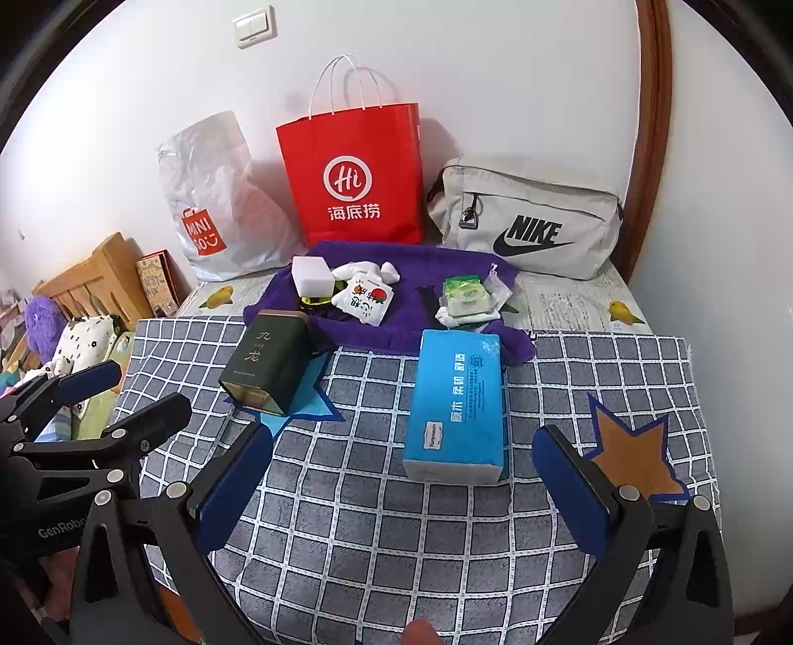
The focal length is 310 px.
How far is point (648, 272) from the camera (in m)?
0.532
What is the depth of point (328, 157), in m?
0.432
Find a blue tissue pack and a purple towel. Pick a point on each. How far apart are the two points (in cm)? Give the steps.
Blue tissue pack: at (455, 435), depth ≈ 25.2 cm
Purple towel: at (422, 267), depth ≈ 51.0 cm
Gap across the image ≈ 20.4 cm
Depth gap = 51.0 - 25.2 = 25.8 cm
Distance = √(gap across the image² + depth gap²) = √(20.4² + 25.8²) = 32.9 cm
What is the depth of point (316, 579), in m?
0.212
